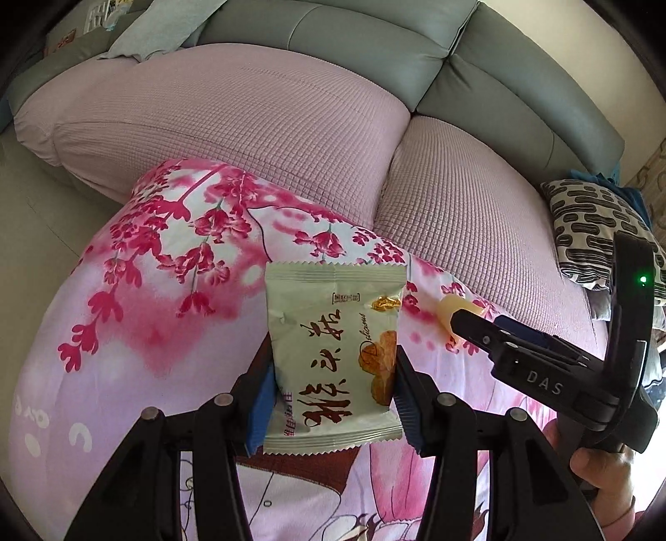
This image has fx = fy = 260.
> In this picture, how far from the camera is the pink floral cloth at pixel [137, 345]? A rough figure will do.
around 11 cm
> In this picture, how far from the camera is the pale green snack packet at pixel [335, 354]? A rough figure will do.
around 10 cm
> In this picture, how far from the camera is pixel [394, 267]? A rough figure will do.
around 11 cm
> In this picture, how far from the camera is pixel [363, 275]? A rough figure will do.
around 11 cm
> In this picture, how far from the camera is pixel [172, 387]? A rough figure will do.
around 11 cm
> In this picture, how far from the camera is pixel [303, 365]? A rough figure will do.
around 10 cm
